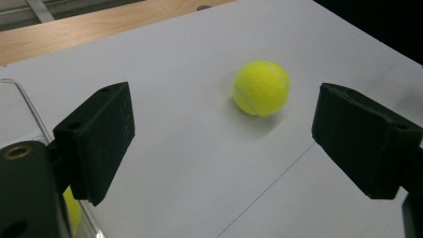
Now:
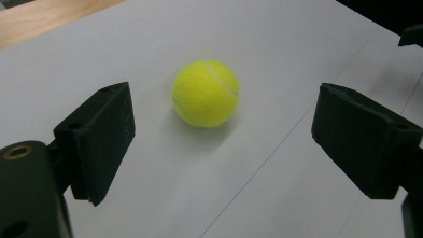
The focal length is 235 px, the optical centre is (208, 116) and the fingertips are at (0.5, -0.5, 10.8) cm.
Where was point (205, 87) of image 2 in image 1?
[266, 79]
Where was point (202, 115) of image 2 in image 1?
[262, 102]
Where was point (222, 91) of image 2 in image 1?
[279, 83]
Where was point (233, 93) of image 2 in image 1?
[286, 87]
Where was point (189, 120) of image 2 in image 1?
[248, 107]
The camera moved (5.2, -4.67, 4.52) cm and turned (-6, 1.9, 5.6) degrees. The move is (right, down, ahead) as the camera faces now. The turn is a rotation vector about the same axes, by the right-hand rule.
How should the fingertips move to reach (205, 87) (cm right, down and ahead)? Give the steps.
Match in image 1: (266, 79)
Lens distortion: small
Without the rotation = (266, 79) rotated by (6, -1.9, -5.6) degrees = (254, 48)
Shift in x = 254 − 205 = 49 px
Pixels from centre = 254 − 208 = 46 px
Depth = (focal length × move right − pixels from centre × move ahead) / shift = (235 × 5.2 − 46 × 4.52) / 49 = (1222 − 207.92) / 49 = 1014.08 / 49 = 20.7 cm
Right of the camera = (x − centre x) × depth / focal length = (205 − 208) × 20.7 / 235 = -0.3 cm
Down from the camera = (y − centre y) × depth / focal length = (87 − 116) × 20.7 / 235 = -2.6 cm
From the fingertips = (right, down, depth) − fingertips = (-0.3, -2.6, 20.7) − (0.5, -0.5, 10.8) = (-0.8, -2.1, 9.9) cm
Would closing now pinch that exact spot? no
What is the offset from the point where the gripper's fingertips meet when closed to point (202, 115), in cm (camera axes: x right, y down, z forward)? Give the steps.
Match in image 1: (262, 102)
Lens distortion: small
Without the rotation = (262, 102) rotated by (6, -1.9, -5.6) degrees = (252, 72)
Shift in x = 252 − 202 = 50 px
Pixels from centre = 252 − 208 = 44 px
Depth = (focal length × move right − pixels from centre × move ahead) / shift = (235 × 5.2 − 44 × 4.52) / 50 = (1222 − 198.88) / 50 = 1023.12 / 50 = 20.5 cm
Right of the camera = (x − centre x) × depth / focal length = (202 − 208) × 20.5 / 235 = -0.5 cm
Down from the camera = (y − centre y) × depth / focal length = (115 − 116) × 20.5 / 235 = -0.1 cm
From the fingertips = (right, down, depth) − fingertips = (-0.5, -0.1, 20.5) − (0.5, -0.5, 10.8) = (-1.0, 0.4, 9.7) cm
Would closing now pinch that exact spot? no
